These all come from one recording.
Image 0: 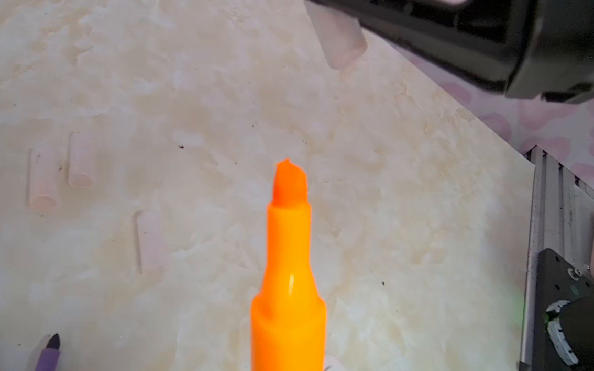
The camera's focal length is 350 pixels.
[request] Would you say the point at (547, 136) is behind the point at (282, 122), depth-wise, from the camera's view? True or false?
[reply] True
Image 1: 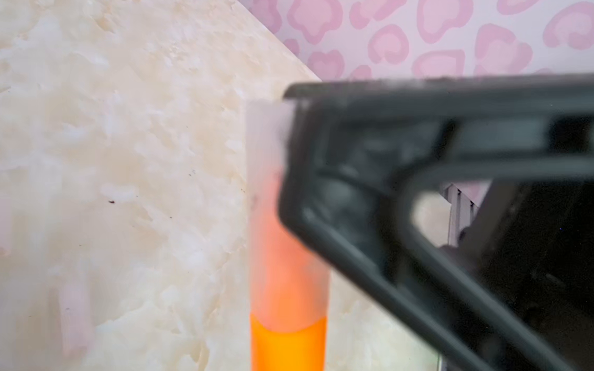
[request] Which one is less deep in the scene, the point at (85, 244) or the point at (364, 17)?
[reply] The point at (85, 244)
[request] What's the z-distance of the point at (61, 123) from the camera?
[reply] 267mm
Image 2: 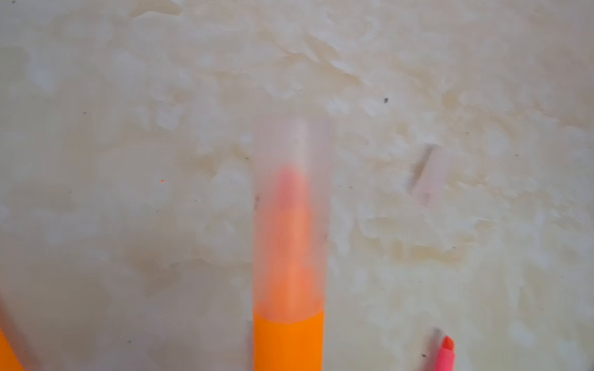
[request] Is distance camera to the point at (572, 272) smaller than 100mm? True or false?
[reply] False
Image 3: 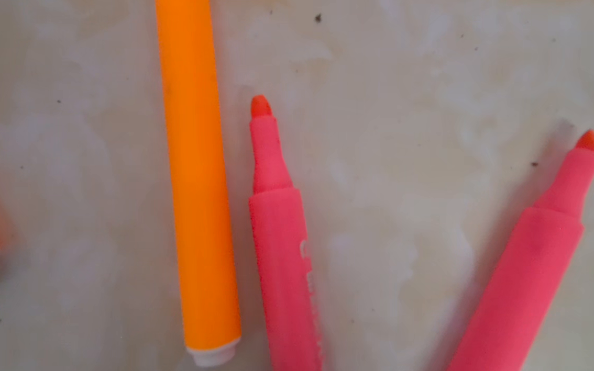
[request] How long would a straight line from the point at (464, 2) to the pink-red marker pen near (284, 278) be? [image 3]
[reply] 96mm
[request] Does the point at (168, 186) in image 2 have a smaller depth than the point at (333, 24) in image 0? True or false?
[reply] False
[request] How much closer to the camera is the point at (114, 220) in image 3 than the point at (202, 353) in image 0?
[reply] 93mm
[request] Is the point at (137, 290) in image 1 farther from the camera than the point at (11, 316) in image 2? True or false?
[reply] True
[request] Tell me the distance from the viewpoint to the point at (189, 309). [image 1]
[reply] 241mm
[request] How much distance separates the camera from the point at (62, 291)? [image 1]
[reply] 204mm
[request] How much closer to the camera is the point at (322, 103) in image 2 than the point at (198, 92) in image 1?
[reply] 148mm
